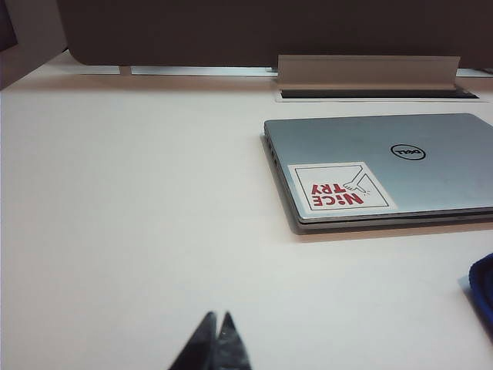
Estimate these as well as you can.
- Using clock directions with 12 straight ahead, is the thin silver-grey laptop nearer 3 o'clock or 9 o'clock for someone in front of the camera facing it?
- 9 o'clock
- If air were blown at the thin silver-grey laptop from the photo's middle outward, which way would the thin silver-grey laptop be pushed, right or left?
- right
